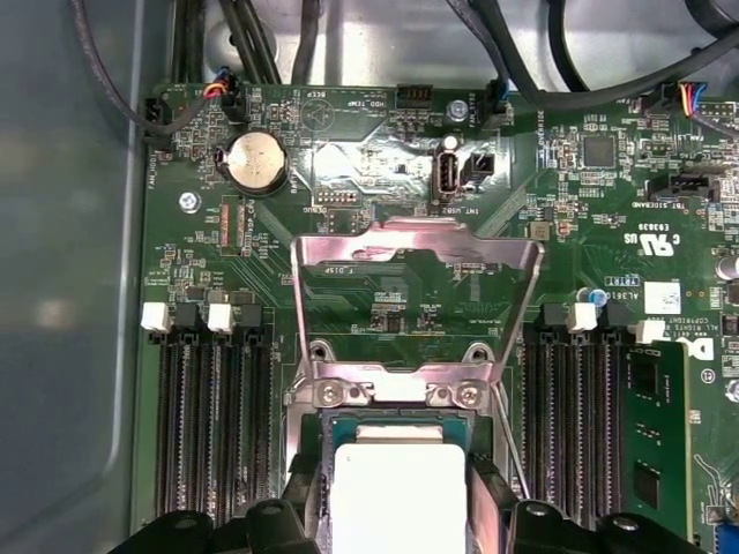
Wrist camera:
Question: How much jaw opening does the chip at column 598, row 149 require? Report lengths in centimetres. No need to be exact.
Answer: 1 cm

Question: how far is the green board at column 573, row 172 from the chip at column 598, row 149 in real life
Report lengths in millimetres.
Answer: 13 mm

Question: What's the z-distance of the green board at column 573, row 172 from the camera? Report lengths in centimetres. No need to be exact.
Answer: 16 cm

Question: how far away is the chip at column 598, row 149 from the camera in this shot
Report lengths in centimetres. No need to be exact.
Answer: 17 cm

